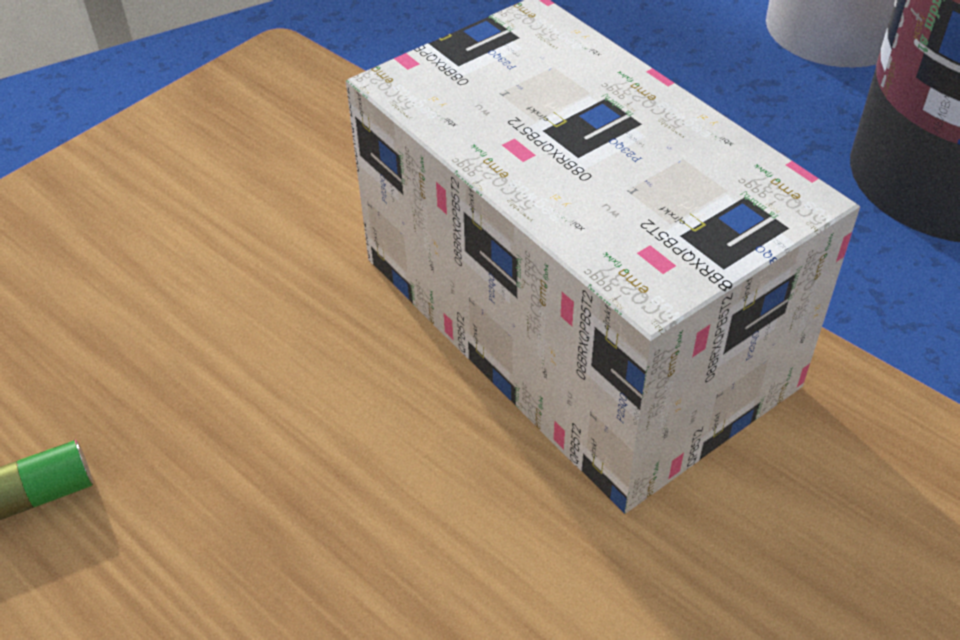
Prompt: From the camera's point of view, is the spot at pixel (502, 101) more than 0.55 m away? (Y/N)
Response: N

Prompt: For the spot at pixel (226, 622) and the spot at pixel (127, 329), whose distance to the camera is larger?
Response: the spot at pixel (127, 329)

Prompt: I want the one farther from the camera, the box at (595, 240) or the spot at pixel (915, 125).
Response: the spot at pixel (915, 125)

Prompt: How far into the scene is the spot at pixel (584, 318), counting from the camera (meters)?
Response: roughly 0.280 m

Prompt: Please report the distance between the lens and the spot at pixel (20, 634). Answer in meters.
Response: roughly 0.294 m

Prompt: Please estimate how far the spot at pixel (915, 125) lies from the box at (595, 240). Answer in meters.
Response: roughly 0.151 m

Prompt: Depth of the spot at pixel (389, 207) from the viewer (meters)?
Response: roughly 0.348 m

